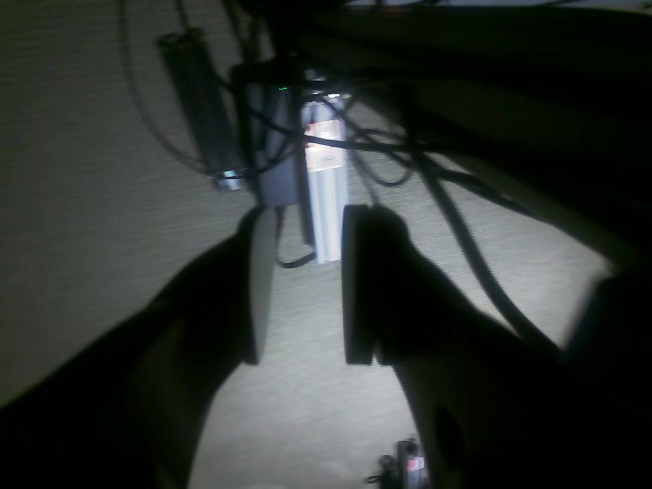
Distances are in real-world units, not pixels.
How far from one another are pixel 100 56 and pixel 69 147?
16.5 centimetres

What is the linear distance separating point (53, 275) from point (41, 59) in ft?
1.327

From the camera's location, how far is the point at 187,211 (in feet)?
2.392

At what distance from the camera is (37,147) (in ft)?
2.053

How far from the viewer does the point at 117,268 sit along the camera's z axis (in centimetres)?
75.4

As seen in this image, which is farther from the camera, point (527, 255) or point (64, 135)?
point (527, 255)

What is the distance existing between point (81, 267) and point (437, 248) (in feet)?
2.461

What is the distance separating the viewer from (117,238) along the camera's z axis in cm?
72.6

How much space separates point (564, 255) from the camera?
2.973 feet

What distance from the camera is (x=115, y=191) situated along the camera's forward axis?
0.685 metres

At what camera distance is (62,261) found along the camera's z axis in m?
0.725

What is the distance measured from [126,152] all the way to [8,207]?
0.799ft

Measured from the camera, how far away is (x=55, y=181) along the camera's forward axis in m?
0.656

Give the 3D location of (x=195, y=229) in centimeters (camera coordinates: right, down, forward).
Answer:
(-26.8, -3.0, 75.0)

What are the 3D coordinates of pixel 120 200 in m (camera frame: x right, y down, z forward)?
(-0.391, -0.083, 0.694)

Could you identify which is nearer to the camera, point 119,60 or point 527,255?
point 119,60

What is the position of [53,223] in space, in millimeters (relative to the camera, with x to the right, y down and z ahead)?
(-518, -41, 688)

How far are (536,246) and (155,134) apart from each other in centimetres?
85.5

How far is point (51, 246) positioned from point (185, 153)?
0.326 meters

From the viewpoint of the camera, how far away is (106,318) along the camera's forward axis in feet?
2.631
